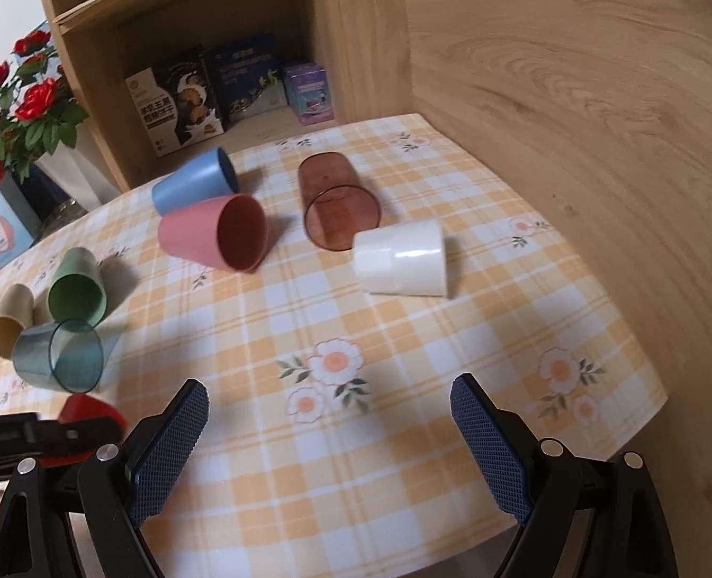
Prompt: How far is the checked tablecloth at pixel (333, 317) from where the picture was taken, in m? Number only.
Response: 0.260

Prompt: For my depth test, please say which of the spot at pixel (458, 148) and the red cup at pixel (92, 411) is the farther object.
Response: spot at pixel (458, 148)

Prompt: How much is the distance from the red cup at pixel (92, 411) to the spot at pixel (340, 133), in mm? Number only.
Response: 507

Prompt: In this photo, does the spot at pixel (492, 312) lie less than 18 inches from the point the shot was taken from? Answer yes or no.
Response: Yes.

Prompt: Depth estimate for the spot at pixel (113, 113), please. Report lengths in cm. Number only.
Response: 41.3

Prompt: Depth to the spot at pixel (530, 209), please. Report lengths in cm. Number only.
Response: 33.6

